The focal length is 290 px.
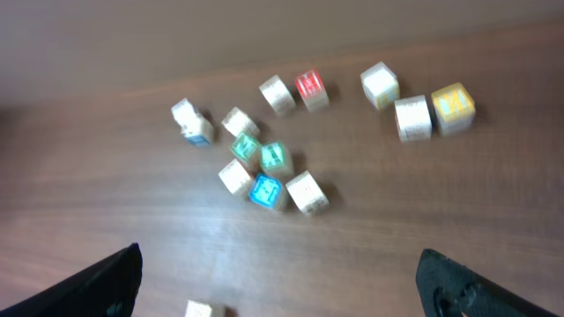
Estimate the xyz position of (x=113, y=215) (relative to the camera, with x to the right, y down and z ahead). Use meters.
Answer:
(-0.257, 0.089, 0.440)

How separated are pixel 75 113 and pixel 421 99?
0.660m

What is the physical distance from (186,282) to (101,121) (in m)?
0.381

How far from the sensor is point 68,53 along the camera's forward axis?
0.494 metres

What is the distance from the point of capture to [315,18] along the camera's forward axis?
0.361 meters

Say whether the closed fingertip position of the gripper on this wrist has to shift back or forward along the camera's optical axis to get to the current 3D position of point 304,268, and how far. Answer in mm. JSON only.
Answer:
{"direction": "forward", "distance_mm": 210}

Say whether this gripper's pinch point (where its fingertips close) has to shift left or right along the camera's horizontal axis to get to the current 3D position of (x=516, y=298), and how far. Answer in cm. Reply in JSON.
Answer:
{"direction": "right", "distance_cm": 5.3}

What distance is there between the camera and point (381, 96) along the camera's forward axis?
0.329m

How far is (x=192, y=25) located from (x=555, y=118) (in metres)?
0.436

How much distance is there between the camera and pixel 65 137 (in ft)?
1.894

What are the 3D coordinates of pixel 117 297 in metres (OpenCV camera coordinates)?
(-0.047, 0.040, 0.082)

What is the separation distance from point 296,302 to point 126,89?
511 millimetres

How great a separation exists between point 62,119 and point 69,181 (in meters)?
0.184

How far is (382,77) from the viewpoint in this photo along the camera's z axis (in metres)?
0.329

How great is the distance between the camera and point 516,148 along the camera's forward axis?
27.7 centimetres

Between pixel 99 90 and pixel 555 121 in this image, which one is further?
pixel 99 90

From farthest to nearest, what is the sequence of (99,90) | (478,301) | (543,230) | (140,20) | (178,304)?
(99,90)
(140,20)
(178,304)
(543,230)
(478,301)

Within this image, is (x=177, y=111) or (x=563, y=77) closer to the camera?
(x=563, y=77)

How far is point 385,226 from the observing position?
291 millimetres

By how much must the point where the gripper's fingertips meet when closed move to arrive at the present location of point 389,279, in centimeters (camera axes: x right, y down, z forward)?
(10.5, 8.1, 17.7)

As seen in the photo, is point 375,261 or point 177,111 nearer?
point 375,261

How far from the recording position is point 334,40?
392 millimetres

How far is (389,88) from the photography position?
0.322 metres

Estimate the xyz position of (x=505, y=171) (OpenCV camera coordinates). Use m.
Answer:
(0.218, 0.013, 0.272)

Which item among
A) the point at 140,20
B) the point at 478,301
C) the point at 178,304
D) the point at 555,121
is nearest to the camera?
the point at 478,301

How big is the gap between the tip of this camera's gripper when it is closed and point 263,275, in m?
0.242

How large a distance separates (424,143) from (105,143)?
521 mm
